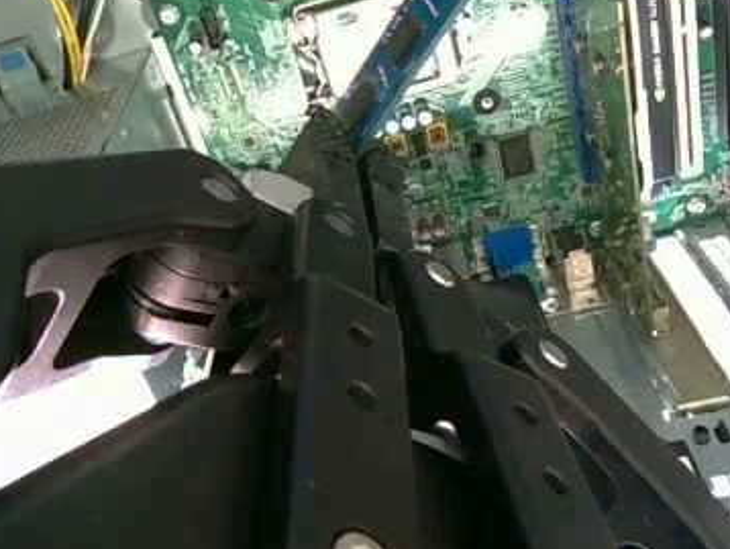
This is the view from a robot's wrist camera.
In this photo, of the surface at x=43, y=356 and the surface at x=11, y=84, the more distant one is the surface at x=11, y=84.
In this photo, of the surface at x=419, y=309 and the surface at x=484, y=288, the more distant one is the surface at x=484, y=288.
In this photo, of the surface at x=235, y=164 and the surface at x=149, y=250, the more distant one is the surface at x=235, y=164.
The surface at x=323, y=272 lies at roughly 10.9cm from the camera.
